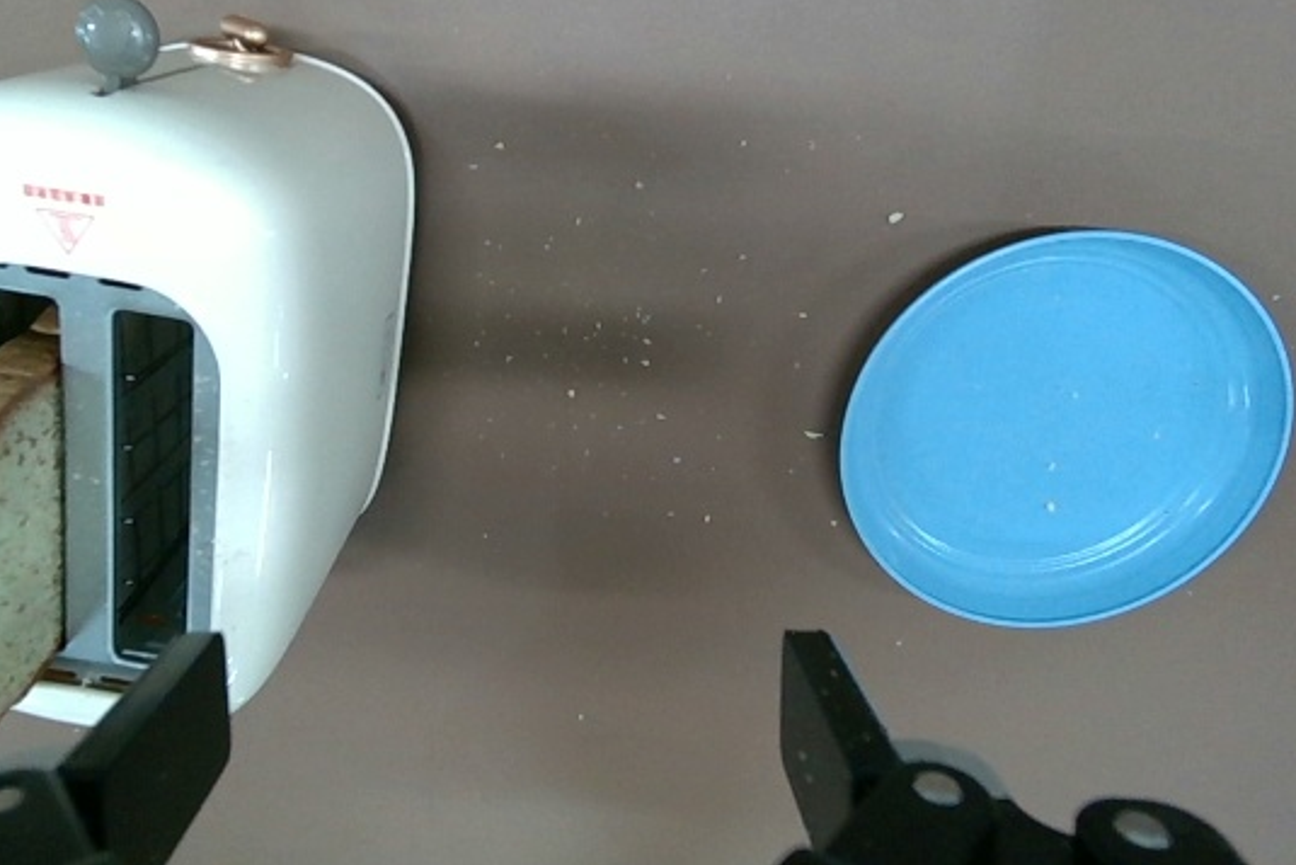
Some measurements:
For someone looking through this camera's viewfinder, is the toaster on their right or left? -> left
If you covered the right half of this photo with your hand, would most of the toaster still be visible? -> yes
